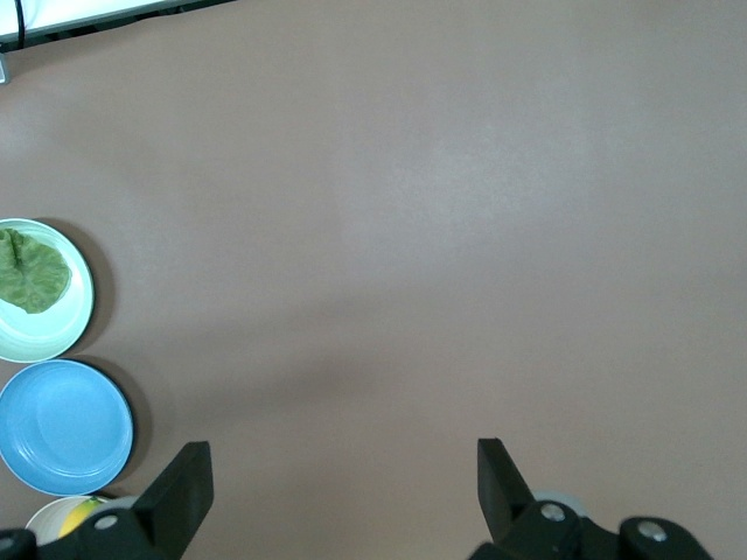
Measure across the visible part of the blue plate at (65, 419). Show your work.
True size ~ 19.4 cm
Opposite edges: (66, 359), (66, 495)
Apparent size = 495 - 359 = 136 px
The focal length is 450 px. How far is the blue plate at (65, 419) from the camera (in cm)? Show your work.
Distance from the camera = focal length * true size / apparent size = 450 * 19.4 / 136 = 64.2 cm
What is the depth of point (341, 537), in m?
0.651
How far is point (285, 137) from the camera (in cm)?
60.4
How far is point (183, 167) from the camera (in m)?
0.614
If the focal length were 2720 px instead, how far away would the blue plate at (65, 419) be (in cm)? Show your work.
Distance from the camera = focal length * true size / apparent size = 2720 * 19.4 / 136 = 388.0 cm
